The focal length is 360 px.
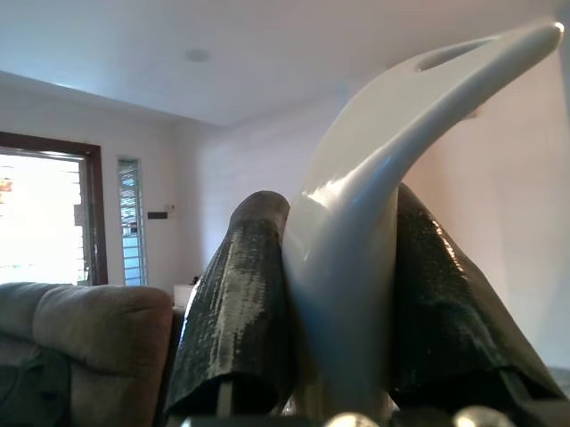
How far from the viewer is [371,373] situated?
0.063 meters

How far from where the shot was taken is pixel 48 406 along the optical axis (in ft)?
2.906

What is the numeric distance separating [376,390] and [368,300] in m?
0.019

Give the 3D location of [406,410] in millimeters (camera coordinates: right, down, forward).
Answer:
(23, 39, 69)

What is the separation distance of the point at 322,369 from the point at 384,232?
0.027 meters

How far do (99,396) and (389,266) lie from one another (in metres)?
1.079

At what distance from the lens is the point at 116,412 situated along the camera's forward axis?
0.885 m

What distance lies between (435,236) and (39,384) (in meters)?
1.197

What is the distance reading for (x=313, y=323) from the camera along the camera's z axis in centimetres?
6.1

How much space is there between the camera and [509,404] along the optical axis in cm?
6.3

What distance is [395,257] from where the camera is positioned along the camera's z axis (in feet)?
0.201

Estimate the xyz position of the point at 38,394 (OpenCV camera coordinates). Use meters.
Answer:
(-0.630, 0.477, 0.922)

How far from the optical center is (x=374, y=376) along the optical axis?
63 millimetres

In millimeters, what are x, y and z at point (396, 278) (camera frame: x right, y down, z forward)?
(19, 12, 61)

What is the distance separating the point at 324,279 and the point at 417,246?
0.056 ft

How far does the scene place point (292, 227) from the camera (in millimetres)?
63

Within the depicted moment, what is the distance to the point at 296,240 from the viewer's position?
6.1cm
